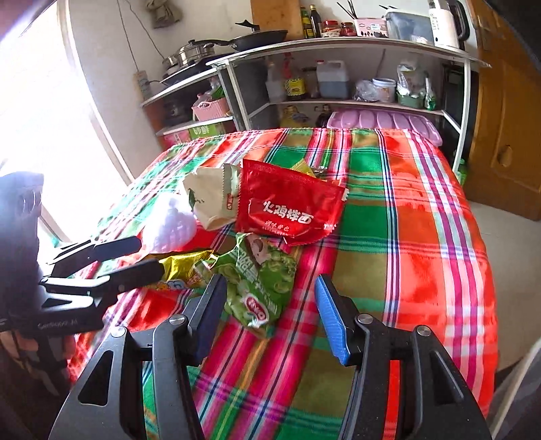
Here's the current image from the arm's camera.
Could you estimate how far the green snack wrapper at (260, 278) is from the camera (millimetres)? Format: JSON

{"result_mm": 135}

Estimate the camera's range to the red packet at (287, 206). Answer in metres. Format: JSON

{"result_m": 0.184}

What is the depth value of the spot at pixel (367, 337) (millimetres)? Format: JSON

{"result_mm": 64}

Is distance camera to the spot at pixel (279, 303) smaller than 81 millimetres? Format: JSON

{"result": false}

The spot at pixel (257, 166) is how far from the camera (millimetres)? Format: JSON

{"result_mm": 175}

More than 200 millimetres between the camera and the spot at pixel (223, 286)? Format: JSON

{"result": false}

